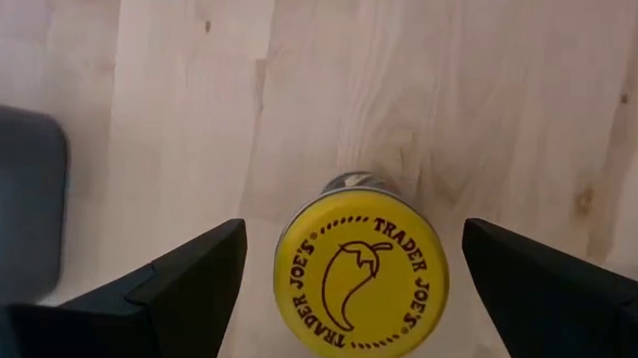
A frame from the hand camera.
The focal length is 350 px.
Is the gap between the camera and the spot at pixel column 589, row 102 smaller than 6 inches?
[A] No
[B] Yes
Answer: [A]
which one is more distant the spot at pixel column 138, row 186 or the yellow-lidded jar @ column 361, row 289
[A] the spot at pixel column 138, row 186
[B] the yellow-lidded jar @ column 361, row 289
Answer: [A]
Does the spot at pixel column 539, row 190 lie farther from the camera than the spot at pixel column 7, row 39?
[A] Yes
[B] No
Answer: [B]
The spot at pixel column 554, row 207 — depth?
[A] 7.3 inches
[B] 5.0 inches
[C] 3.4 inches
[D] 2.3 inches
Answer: [A]
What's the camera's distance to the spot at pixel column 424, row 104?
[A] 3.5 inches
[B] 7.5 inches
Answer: [B]
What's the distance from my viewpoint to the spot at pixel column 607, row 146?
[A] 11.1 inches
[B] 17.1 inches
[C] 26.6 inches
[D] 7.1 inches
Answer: [D]
